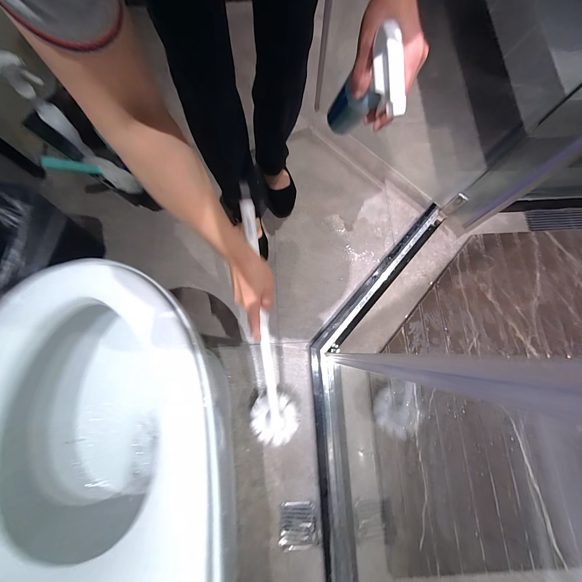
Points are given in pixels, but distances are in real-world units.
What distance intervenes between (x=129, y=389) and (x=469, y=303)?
2.896ft

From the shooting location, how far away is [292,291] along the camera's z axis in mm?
772

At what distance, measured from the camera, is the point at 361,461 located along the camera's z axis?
64.6 centimetres

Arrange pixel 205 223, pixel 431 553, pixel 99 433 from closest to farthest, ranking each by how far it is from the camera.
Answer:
pixel 205 223 < pixel 99 433 < pixel 431 553

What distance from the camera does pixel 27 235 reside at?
1.756ft

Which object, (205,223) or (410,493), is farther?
(410,493)

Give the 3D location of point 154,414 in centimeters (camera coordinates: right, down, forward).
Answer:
(-28.1, 25.4, 53.3)

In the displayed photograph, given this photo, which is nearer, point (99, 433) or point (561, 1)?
point (99, 433)

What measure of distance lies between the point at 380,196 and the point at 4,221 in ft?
3.30

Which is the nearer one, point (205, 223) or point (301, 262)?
point (205, 223)

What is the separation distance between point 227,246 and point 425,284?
64.4 centimetres

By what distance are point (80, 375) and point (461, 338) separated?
90.1cm

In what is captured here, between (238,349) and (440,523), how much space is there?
646 millimetres

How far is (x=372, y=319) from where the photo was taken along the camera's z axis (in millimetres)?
764

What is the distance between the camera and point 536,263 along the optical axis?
0.77 meters

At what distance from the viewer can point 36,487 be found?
425mm

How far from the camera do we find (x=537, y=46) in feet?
2.15

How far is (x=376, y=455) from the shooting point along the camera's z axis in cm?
65.2

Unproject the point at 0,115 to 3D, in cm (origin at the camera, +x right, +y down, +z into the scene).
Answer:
(-103.6, -62.8, 92.3)

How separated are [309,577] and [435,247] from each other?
929 millimetres

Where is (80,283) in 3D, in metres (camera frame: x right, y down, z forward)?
(-0.297, -0.010, 0.364)

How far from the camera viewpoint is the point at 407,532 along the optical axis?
61.7 cm

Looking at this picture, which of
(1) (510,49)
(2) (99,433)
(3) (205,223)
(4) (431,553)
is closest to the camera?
(3) (205,223)
